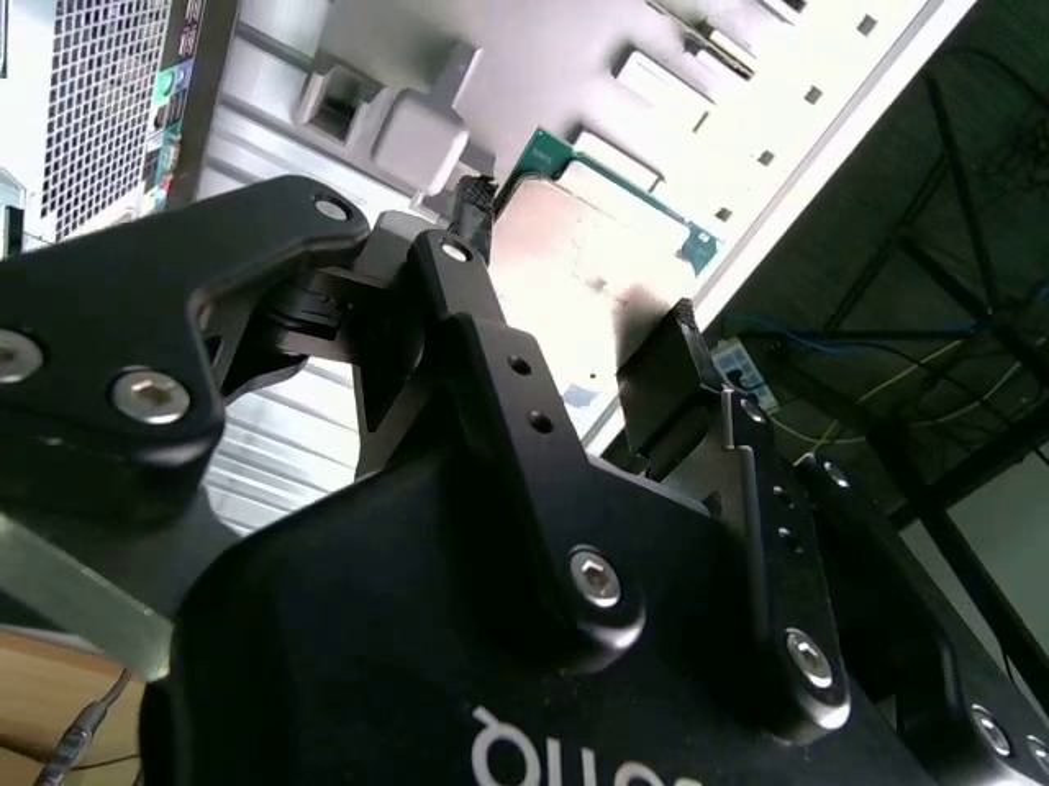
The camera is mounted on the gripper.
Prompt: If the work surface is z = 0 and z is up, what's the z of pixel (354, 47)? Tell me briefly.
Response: Pixel (354, 47) is 0.000 m above the work surface.

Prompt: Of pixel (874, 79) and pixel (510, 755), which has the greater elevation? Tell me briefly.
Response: Of pixel (874, 79) and pixel (510, 755), pixel (510, 755) is higher.

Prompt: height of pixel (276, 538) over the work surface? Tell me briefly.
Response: Pixel (276, 538) is 0.343 m above the work surface.

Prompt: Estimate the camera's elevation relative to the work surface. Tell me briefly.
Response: The camera is 0.384 m above the work surface.

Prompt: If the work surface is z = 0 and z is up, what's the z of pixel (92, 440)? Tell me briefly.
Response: Pixel (92, 440) is 0.342 m above the work surface.

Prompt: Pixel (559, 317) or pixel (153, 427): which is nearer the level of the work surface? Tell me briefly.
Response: The one that's lower is pixel (559, 317).

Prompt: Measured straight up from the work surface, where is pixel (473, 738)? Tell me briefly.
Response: Pixel (473, 738) is 0.359 m above the work surface.

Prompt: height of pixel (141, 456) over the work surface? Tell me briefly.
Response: Measured up from the work surface, pixel (141, 456) is at 0.342 m.

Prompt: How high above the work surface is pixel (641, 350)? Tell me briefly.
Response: Relative to the work surface, the height of pixel (641, 350) is 0.256 m.

